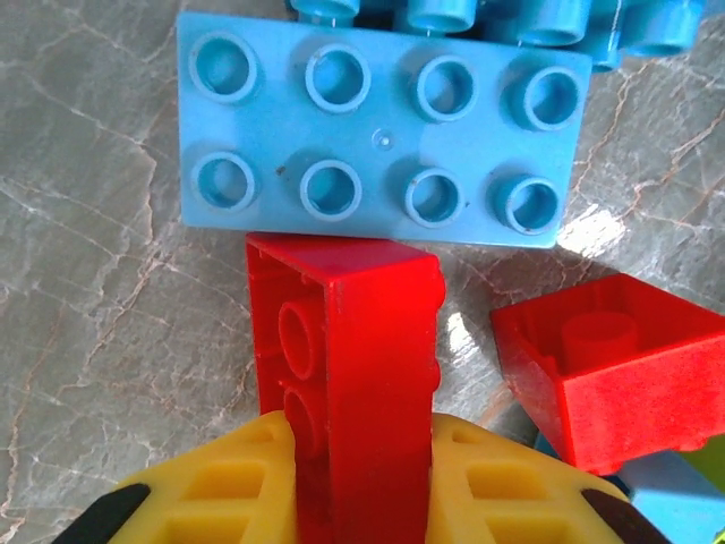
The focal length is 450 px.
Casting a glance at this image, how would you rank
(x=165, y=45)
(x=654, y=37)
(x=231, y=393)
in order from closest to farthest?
(x=654, y=37), (x=165, y=45), (x=231, y=393)

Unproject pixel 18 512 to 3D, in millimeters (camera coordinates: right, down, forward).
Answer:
(-82, 58, 107)

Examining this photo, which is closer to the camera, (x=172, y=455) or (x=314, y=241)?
(x=314, y=241)

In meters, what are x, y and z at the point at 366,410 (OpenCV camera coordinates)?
(0.001, 0.020, 0.065)

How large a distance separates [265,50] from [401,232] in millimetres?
35

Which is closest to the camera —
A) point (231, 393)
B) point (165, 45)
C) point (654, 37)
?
point (654, 37)

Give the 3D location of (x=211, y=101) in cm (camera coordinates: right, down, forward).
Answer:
(-2.2, -2.6, 6.7)

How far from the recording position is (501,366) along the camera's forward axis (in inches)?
4.07

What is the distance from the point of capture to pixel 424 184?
0.236 ft

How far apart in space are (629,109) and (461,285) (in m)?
0.049

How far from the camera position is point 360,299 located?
0.198ft

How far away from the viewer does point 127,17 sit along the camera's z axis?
0.261ft

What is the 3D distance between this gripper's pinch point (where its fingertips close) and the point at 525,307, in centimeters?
4.5

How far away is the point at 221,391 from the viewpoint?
0.102 metres

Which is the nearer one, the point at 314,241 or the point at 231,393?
the point at 314,241

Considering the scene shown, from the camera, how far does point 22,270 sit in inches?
3.57

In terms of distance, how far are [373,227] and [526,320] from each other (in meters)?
0.043

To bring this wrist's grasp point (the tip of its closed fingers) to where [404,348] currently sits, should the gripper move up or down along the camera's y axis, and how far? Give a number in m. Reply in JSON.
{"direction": "up", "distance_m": 0.024}

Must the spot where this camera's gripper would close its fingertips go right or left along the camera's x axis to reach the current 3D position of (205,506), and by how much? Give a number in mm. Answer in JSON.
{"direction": "left", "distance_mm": 21}

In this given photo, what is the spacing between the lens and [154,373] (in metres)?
0.099

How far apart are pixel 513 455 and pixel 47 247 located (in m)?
0.097

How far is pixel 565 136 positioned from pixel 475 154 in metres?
0.015

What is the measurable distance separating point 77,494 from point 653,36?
14.6 cm

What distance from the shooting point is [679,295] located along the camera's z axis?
10.3 cm

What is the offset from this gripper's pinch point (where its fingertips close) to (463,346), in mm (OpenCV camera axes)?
(23, -18, 9)

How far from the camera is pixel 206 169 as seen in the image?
2.70 inches
